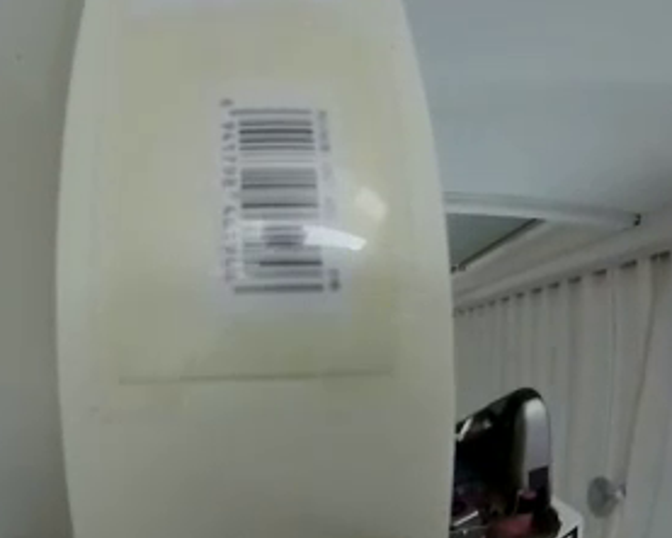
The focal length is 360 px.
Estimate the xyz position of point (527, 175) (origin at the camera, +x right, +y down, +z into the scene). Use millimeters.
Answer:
(692, -362, 1340)

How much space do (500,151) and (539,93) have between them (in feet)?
1.023

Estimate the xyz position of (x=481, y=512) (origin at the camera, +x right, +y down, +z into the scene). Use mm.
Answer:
(133, 196, 260)

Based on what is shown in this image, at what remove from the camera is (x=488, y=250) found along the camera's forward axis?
282.0cm

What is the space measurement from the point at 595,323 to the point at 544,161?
4.582 ft

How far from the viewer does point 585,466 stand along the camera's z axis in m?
1.879

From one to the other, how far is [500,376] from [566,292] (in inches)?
42.14

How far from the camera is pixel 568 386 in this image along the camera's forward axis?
222.1cm

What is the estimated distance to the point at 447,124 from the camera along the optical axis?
3.455 ft

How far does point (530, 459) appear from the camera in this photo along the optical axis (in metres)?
0.246

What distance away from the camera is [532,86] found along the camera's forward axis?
0.860 m

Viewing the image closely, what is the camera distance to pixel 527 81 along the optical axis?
84.4 cm

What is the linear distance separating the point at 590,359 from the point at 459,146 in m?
1.734

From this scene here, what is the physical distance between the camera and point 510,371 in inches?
117.14
